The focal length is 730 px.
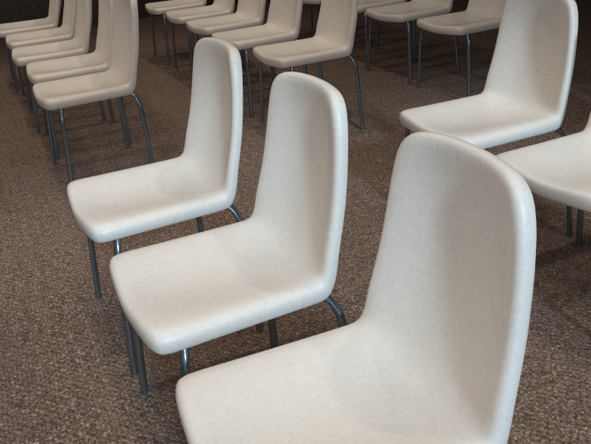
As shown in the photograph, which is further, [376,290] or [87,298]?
[87,298]

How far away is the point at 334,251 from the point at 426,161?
0.41 m

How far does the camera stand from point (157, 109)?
481cm

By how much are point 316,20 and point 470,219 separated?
21.3 feet

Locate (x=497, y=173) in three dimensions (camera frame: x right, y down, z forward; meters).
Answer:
(0.32, -0.08, 1.15)

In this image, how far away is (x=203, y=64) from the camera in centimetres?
237

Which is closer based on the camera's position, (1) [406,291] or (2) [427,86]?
(1) [406,291]

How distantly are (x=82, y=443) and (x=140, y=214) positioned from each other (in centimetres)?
63

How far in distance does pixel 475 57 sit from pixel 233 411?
15.3 feet

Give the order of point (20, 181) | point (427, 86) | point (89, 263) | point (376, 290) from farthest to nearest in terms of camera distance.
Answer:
point (427, 86), point (20, 181), point (89, 263), point (376, 290)

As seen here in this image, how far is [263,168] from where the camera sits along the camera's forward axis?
198 centimetres

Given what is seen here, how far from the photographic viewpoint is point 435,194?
4.43 feet

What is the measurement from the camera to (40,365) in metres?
2.31

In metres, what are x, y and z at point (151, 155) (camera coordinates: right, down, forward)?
(-0.73, -0.34, 3.67)

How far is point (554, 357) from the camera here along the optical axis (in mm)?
2171

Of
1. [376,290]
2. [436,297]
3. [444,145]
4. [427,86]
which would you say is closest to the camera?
[444,145]

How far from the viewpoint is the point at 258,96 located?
4.93 meters

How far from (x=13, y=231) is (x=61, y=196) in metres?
0.38

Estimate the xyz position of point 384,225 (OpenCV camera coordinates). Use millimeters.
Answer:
(177, 6, 1468)

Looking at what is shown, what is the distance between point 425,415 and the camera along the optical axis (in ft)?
4.29

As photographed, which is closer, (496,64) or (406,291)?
(406,291)

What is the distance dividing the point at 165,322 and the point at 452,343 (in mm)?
614

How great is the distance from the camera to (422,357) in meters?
1.41
